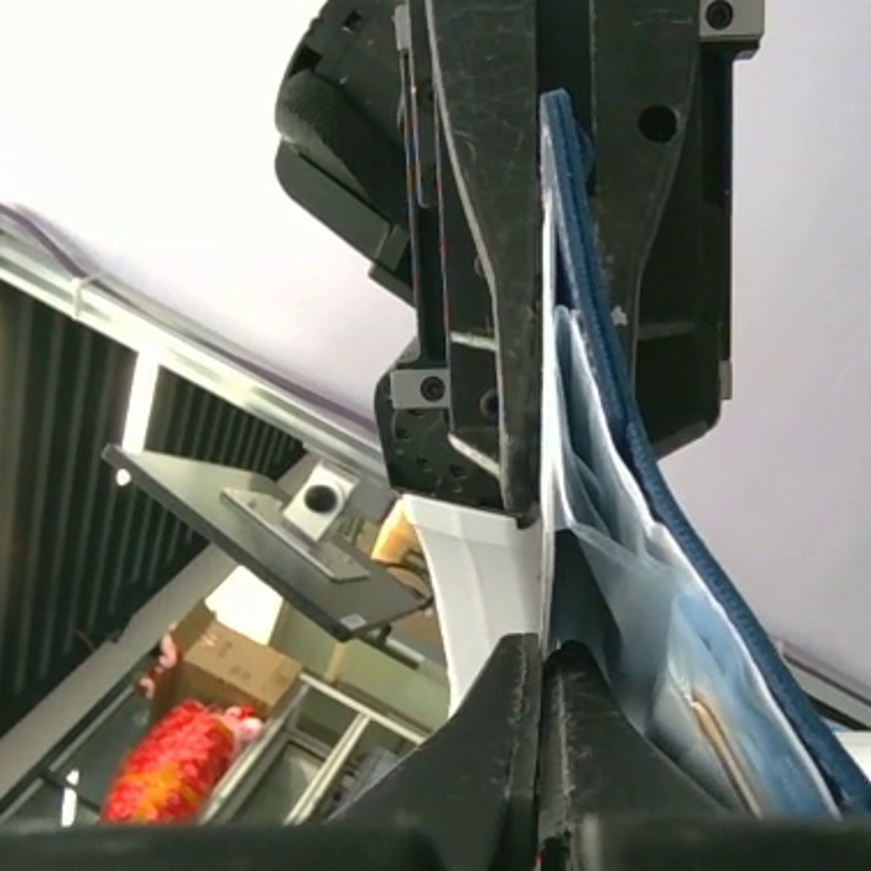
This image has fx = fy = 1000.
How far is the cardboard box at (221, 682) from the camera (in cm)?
421.7
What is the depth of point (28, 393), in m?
3.132
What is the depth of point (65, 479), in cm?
358.3
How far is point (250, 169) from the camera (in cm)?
68.9
